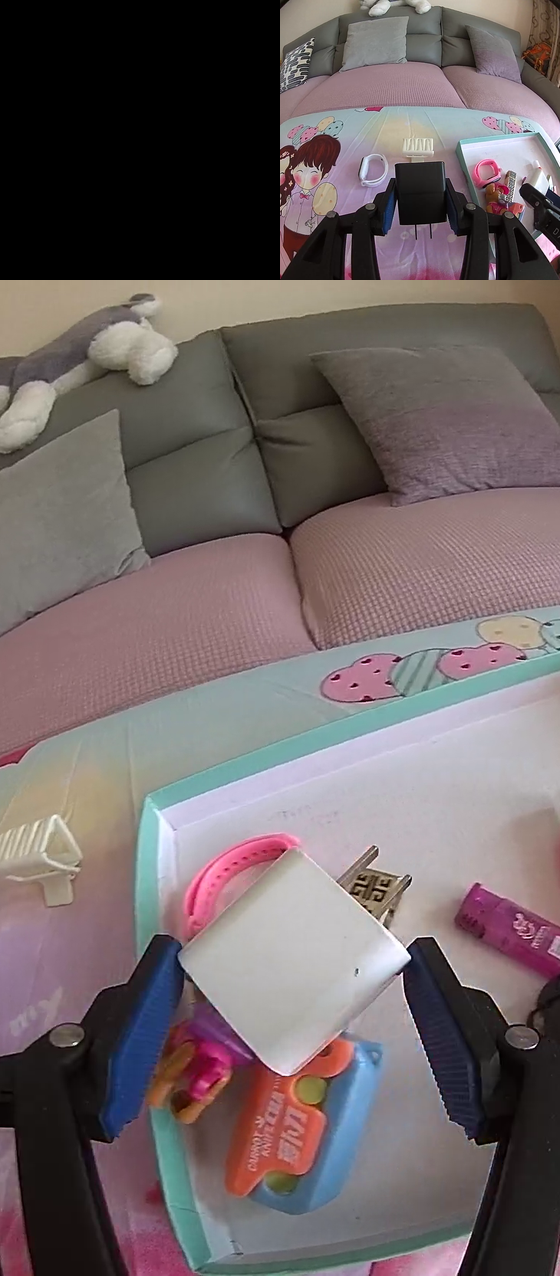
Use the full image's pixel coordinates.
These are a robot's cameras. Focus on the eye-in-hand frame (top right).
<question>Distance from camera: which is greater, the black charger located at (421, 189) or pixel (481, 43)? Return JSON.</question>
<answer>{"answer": "pixel (481, 43)"}</answer>
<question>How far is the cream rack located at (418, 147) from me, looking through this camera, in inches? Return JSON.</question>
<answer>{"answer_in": 8.3}</answer>
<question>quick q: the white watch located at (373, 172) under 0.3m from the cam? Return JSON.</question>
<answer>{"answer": true}</answer>
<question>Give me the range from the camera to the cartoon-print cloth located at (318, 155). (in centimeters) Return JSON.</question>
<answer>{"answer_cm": 22.7}</answer>
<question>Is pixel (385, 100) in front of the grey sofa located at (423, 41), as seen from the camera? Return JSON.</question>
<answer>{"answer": true}</answer>
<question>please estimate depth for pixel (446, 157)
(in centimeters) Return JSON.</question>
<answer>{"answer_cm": 25.0}</answer>
